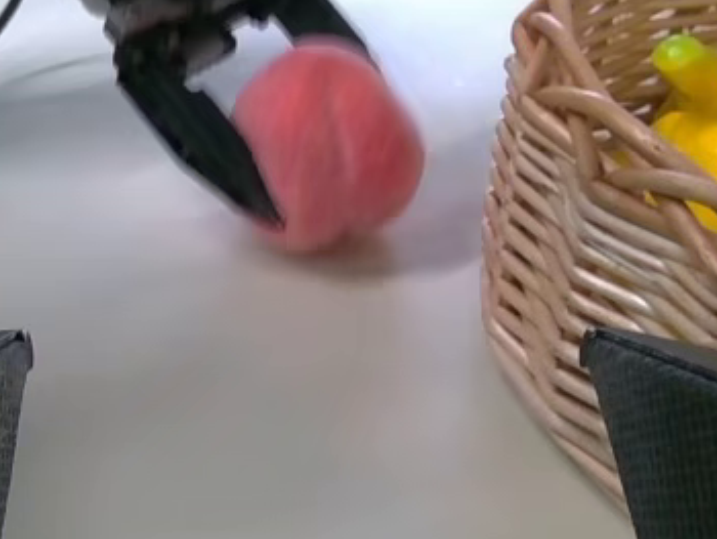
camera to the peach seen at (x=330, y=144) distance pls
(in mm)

251 mm

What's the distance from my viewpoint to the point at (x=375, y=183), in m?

0.260 m

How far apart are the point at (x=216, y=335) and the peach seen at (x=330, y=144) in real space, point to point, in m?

0.070 m

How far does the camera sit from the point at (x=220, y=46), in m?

0.291 m

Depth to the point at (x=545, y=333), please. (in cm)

21.3 cm

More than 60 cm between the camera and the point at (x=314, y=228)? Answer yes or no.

no

